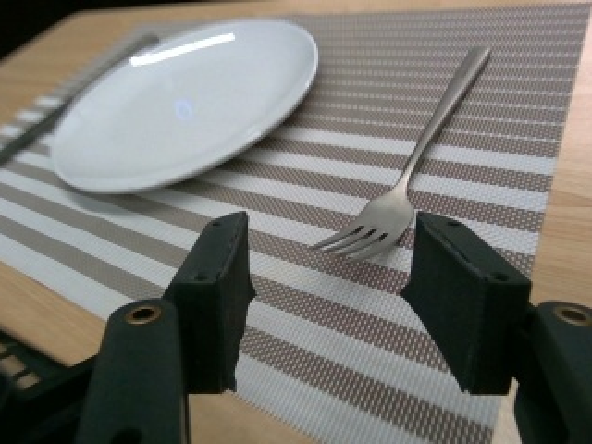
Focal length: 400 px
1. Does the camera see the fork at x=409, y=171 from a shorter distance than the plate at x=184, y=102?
yep
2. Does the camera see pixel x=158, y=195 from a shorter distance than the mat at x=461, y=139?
nope
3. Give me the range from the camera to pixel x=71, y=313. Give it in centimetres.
20.1
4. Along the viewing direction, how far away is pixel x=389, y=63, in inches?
10.6
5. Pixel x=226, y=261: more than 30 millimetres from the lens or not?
yep
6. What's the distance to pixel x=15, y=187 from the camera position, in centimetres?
29.9
